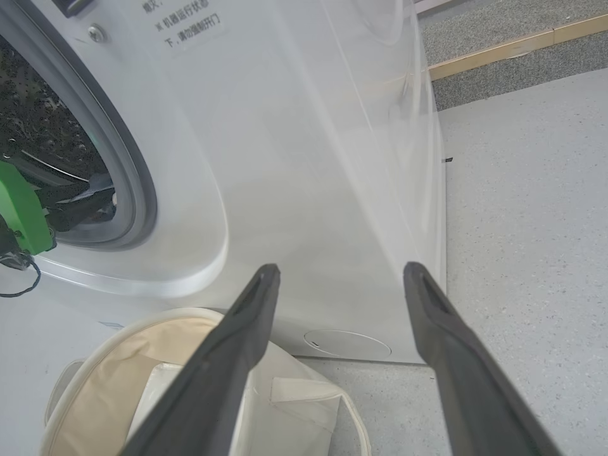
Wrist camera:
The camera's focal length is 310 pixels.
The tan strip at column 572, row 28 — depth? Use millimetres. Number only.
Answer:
571
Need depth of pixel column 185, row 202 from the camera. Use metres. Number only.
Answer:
0.268
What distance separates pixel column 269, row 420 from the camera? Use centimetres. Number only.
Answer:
27.9
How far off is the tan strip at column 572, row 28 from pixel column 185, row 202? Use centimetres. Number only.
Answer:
82.8
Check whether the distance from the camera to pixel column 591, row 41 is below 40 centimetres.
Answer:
no
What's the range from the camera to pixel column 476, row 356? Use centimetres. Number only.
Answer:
6.4
